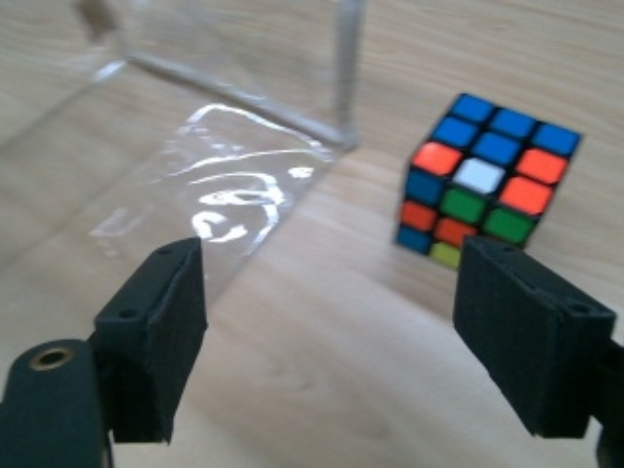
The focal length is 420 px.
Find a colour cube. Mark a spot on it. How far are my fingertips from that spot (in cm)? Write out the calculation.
Where the fingertips would meet: pixel (327, 266), depth ≈ 11.2 cm
Colour cube: pixel (490, 160), depth ≈ 17.7 cm
Forward = object depth − fingertip depth = 17.7 − 11.2 = 6.5 cm
Right of the fingertips ≈ 7.4 cm
Down from the fingertips ≈ -3.9 cm
Distance = √(forward² + right² + down²) = √(6.5² + 7.4² + (-3.9)²) = 10.6 cm
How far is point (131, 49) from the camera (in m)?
0.33
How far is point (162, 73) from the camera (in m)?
0.31
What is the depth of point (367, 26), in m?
0.33
